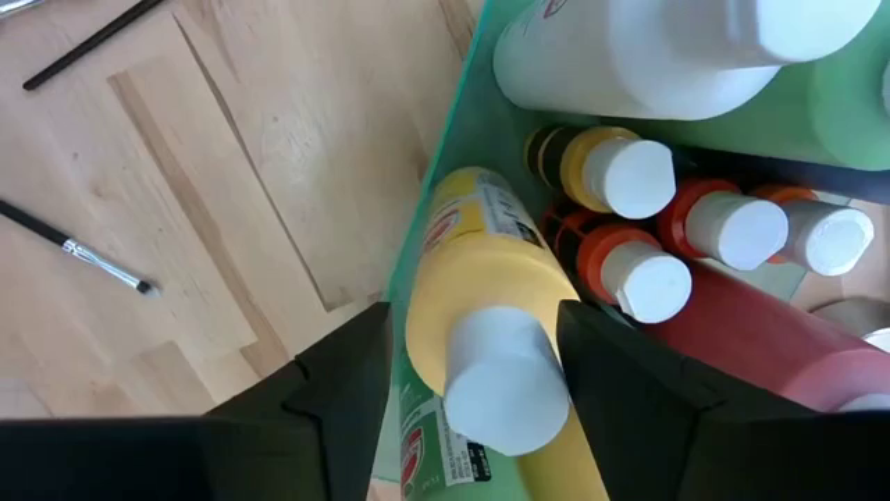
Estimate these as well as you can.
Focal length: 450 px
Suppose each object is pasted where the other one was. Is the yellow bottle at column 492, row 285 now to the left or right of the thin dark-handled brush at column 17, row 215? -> left
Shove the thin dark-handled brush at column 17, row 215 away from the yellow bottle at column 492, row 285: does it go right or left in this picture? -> left
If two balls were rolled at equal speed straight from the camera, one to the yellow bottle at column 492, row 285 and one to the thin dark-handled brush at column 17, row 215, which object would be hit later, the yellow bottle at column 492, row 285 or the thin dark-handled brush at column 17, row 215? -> the thin dark-handled brush
